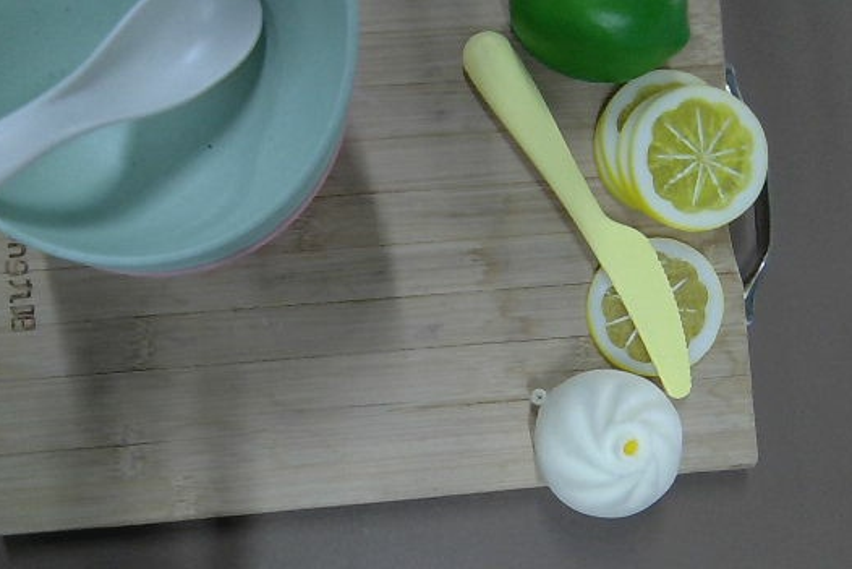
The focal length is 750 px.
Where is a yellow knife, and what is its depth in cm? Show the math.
Location: (496, 70)
Endpoints: (480, 33), (689, 367)
Size in pixels = sqrt((689 - 480)^2 + (367 - 33)^2) = 394 px
Actual size ≈ 16.5 cm
Distance = focal length * actual size / size in pixels = 750 * 16.5 / 394 = 31.4 cm
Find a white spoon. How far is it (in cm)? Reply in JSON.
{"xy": [193, 28], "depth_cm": 25.0}
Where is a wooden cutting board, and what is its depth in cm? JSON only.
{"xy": [363, 360], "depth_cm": 31.8}
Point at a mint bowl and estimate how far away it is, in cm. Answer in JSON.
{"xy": [178, 190], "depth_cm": 26.1}
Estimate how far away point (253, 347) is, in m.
0.316
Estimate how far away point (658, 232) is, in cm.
32.0
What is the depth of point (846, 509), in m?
0.339
